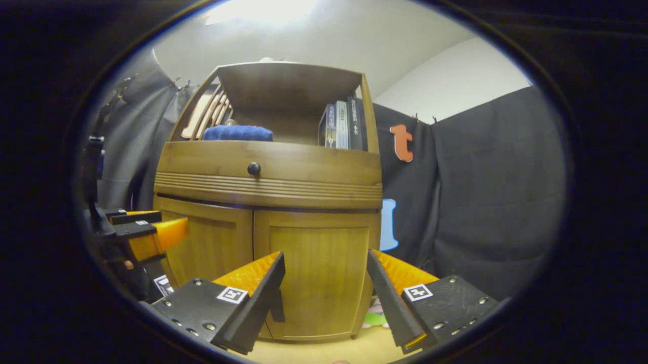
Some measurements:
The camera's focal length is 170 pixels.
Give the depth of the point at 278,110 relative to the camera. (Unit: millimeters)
650 millimeters
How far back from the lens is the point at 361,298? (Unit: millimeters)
294 millimeters
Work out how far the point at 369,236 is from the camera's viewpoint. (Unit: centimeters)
32.1 centimeters
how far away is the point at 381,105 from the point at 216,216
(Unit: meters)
1.152 meters
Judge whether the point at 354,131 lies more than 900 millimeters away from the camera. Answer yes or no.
no
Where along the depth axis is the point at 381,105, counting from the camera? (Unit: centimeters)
94.4 centimeters
